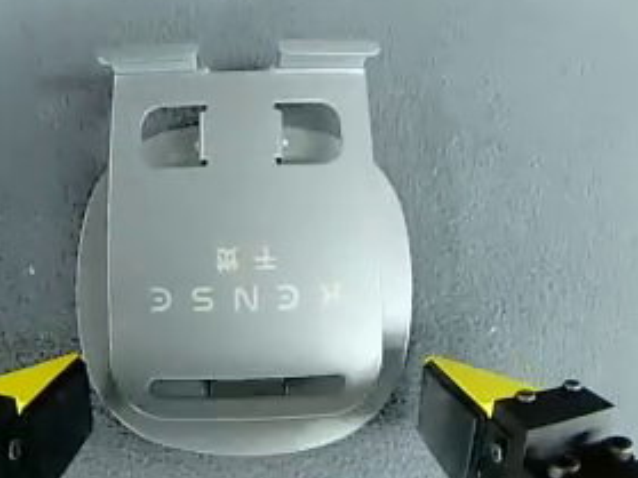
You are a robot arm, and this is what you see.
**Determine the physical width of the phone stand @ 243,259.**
8.3cm.

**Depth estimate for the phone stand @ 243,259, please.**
9.9cm.

